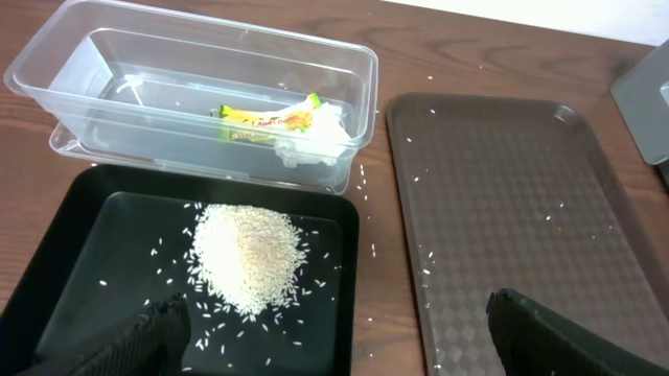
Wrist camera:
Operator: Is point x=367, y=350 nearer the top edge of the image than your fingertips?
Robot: No.
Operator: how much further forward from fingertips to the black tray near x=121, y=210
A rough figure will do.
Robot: Roughly 226 millimetres.
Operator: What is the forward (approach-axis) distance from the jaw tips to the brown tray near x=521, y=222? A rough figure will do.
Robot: Roughly 273 millimetres.
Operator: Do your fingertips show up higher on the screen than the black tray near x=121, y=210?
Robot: No.
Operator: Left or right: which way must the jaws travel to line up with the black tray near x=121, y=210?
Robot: Left.
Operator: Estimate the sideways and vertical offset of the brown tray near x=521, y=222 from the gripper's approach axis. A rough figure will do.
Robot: Right by 219 millimetres, down by 141 millimetres.
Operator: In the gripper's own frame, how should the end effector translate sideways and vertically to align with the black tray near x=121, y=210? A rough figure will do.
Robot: Left by 219 millimetres, down by 98 millimetres.
